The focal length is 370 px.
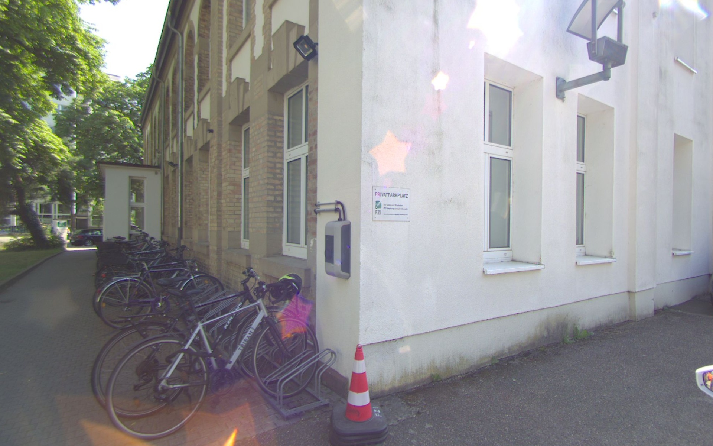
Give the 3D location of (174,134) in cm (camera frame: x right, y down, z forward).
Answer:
(-572, -272, 1133)

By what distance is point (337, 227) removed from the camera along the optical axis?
314cm

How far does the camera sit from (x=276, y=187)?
5.31 m

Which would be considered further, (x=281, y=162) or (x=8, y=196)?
(x=8, y=196)

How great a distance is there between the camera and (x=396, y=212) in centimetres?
327

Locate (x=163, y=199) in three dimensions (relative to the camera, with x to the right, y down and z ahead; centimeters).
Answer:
(-810, -104, 1517)

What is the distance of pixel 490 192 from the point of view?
5.20 m

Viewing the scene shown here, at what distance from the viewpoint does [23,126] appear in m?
15.3

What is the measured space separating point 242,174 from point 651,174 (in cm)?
745

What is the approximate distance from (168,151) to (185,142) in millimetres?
3023

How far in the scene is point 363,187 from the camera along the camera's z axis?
307 cm

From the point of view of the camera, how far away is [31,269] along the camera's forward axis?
11.4 meters

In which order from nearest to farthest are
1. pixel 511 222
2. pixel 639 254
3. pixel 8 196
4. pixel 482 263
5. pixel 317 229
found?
1. pixel 317 229
2. pixel 482 263
3. pixel 511 222
4. pixel 639 254
5. pixel 8 196

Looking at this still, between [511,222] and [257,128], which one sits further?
[257,128]

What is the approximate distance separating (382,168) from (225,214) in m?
4.69

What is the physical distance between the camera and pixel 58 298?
726 cm

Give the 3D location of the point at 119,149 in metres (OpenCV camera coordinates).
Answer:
(-19.39, -5.86, 29.49)

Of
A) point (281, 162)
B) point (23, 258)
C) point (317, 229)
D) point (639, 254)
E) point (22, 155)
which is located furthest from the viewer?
point (22, 155)

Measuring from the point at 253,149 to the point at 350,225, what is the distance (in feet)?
9.87

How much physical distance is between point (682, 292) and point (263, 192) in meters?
8.80

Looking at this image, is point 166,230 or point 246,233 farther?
point 166,230

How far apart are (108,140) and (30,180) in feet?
44.2

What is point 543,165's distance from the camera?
462 centimetres
